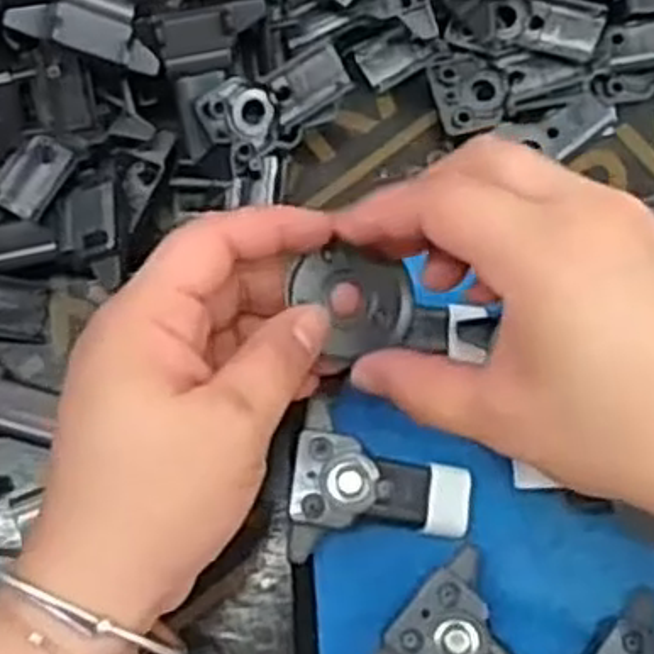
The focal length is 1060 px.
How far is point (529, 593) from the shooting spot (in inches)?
15.44

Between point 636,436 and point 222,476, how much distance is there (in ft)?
0.353

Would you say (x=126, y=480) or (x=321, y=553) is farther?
(x=321, y=553)

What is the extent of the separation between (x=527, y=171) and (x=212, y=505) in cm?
12.5

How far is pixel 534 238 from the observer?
10.81 inches

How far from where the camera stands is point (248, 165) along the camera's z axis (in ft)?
1.367

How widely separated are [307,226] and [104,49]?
0.388 feet

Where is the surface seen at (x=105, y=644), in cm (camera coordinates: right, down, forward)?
(-5.7, 8.2, 27.1)

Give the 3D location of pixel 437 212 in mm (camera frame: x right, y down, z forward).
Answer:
(30, -31, 289)

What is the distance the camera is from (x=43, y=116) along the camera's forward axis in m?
0.401

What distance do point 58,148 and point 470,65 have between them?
0.560 feet

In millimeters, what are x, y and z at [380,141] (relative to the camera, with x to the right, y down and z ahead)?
(22, -77, 440)

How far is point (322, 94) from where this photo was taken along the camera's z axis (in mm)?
416

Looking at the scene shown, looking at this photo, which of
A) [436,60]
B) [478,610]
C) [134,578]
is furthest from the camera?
[436,60]

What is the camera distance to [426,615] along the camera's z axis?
0.366 meters

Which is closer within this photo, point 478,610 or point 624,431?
point 624,431

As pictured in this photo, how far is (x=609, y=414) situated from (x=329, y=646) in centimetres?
16.0

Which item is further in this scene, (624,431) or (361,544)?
(361,544)

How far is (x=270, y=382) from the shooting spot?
0.297 metres

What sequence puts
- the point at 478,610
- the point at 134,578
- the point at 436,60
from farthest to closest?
the point at 436,60 > the point at 478,610 > the point at 134,578

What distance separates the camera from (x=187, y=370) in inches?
11.34

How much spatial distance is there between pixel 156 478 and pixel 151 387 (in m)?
0.024

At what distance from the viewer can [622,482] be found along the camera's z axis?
283 mm
